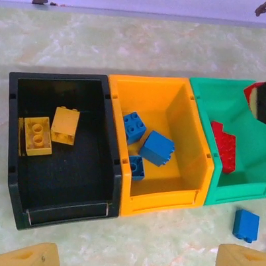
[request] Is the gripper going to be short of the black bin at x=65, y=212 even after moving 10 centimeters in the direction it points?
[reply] yes
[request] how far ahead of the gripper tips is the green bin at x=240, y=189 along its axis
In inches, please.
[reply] 9.4 inches
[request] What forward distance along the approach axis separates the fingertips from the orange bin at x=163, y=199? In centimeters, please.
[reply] 20.3 centimeters
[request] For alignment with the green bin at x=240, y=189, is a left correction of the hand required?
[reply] no
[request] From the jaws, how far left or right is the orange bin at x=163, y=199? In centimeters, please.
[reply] 3.3 centimeters to the right
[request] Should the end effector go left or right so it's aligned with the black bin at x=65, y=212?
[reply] left
